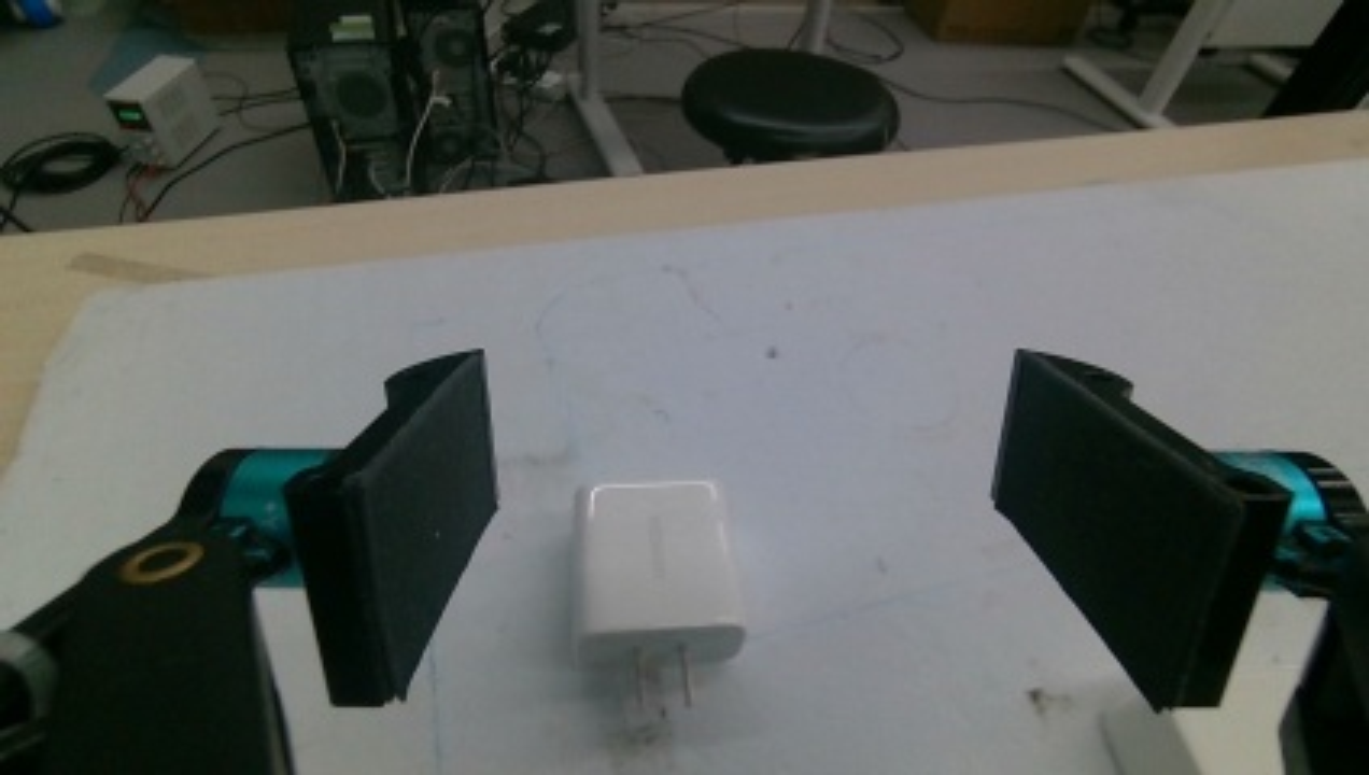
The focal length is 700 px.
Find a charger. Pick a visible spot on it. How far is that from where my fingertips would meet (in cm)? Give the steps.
Where the fingertips would meet: at (744, 434), depth: about 11.4 cm
Charger: at (657, 595), depth: about 19.1 cm
Ahead = object depth - fingertip depth = 19.1 - 11.4 = 7.7 cm
Right of the fingertips: about -1.7 cm
Down from the fingertips: about 4.9 cm
Total distance = sqrt(ahead^2 + right^2 + down^2) = sqrt(7.7^2 + (-1.7)^2 + 4.9^2) = 9.3 cm
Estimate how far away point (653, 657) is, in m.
0.19
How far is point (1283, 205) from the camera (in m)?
0.43
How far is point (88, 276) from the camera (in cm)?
31.4
